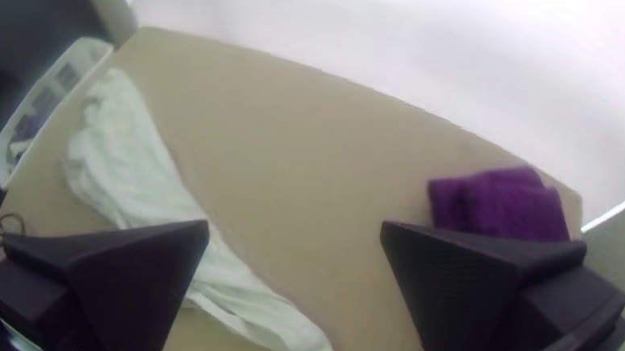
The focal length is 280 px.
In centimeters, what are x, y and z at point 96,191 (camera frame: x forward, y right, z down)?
(39.0, -39.1, 3.7)

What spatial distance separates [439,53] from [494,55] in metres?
0.111

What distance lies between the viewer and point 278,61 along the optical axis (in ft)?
1.674

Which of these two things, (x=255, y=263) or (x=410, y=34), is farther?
(x=410, y=34)

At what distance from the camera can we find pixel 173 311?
0.076 metres

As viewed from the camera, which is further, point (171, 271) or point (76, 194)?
point (76, 194)

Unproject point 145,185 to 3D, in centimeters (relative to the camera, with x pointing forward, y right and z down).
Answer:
(39.0, -27.1, 2.1)

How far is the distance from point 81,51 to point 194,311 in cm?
107.7

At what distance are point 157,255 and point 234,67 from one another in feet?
1.686

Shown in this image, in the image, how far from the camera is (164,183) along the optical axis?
389 mm

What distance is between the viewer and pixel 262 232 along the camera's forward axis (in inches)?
14.24

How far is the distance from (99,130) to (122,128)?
0.056 m

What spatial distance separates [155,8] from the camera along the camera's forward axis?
29.29 inches

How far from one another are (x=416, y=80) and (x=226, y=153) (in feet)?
1.327

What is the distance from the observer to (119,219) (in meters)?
0.366

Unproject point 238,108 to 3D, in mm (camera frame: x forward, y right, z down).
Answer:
(460, -128, -117)

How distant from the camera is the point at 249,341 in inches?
11.64

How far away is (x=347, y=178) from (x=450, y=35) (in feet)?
1.047

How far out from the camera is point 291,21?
1.827 feet

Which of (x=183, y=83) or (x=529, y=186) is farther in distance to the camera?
(x=183, y=83)

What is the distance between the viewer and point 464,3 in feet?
1.107

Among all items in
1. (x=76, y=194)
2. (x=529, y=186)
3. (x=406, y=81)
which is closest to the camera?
(x=529, y=186)

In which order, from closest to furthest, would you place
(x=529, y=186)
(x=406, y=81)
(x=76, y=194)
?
(x=529, y=186), (x=76, y=194), (x=406, y=81)
